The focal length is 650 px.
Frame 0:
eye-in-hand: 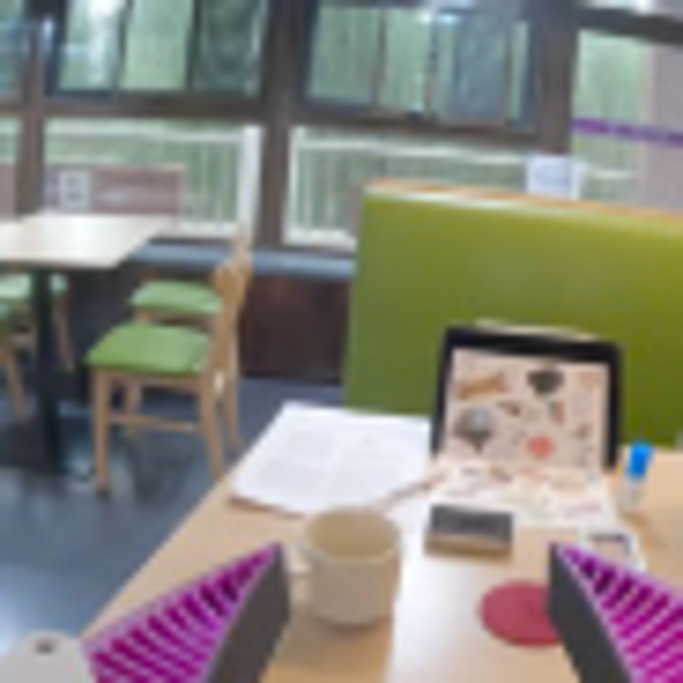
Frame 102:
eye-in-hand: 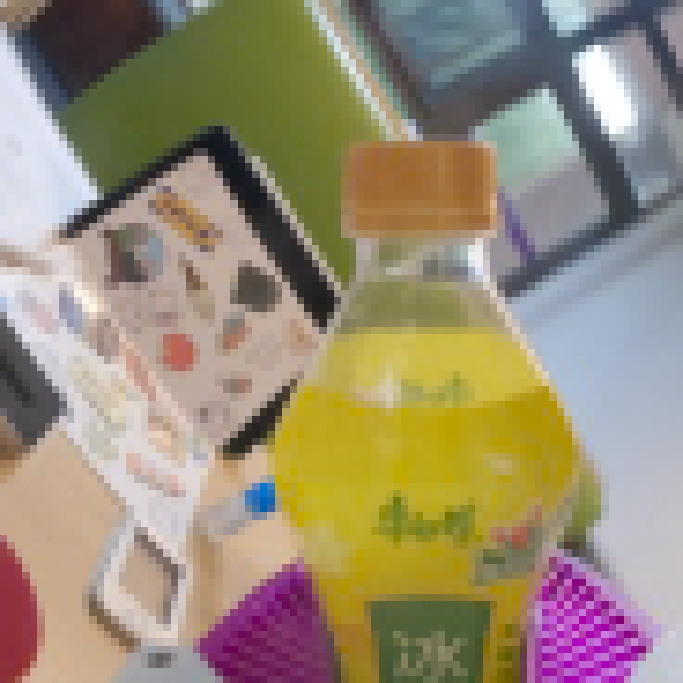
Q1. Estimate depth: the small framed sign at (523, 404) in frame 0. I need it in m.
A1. 0.83 metres

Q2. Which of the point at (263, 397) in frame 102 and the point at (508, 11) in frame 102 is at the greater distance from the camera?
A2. the point at (508, 11) in frame 102

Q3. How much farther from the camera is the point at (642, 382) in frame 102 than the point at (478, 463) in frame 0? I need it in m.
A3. 1.25 metres

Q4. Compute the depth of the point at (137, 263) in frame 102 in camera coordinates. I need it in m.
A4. 0.52 metres

